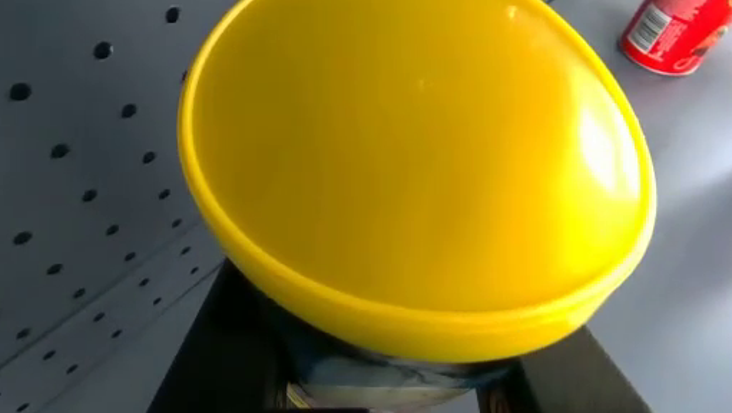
**Which of the spot at (658, 102) and the spot at (651, 329) is at the front, depth-wise?**
The spot at (651, 329)

**Compute the norm of the vector from the spot at (712, 334) to the spot at (651, 329). (Unit: centimetres)**
3.6 centimetres

**What's the range from the camera to the spot at (694, 169), in centimetres?**
36.2 centimetres

